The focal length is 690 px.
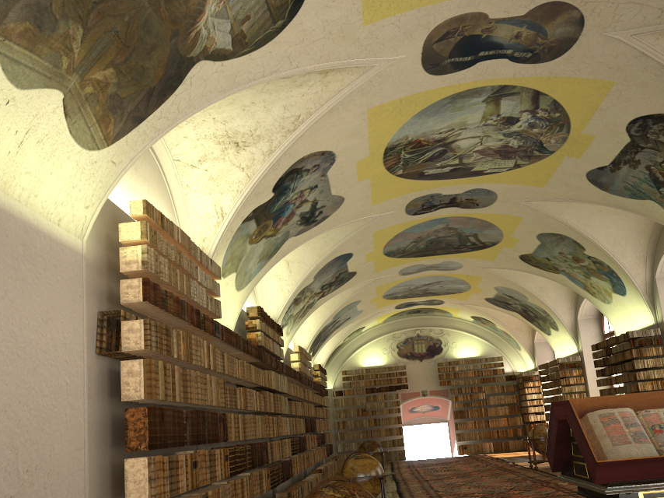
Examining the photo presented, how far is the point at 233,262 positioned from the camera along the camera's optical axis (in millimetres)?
13656

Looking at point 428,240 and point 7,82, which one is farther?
point 428,240

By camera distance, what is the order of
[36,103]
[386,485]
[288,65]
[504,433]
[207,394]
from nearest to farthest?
[36,103]
[288,65]
[207,394]
[386,485]
[504,433]

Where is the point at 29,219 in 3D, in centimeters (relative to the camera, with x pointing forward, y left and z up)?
(657, 287, 27)

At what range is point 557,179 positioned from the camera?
1629cm

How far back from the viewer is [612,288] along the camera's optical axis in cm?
2089

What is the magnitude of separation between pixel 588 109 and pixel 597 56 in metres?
1.84

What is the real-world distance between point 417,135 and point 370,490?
271 inches

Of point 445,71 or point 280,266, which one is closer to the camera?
point 445,71

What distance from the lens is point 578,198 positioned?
17.0 metres

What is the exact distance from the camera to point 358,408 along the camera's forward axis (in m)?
36.3

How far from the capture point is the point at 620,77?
38.2ft

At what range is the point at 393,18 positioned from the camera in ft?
31.6

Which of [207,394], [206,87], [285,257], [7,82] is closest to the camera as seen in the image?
[7,82]

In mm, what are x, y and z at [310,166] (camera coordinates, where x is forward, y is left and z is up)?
(13050, 402, 1552)

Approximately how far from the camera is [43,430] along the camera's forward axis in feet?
20.8

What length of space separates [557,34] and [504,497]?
10.1 m

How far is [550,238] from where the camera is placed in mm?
20389

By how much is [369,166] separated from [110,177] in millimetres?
7448

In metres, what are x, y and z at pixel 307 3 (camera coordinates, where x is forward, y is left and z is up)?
(8.53, 0.30, 2.98)

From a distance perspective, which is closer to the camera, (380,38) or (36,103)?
(36,103)

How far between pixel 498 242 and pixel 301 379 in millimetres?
7937

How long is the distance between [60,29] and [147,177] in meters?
4.68
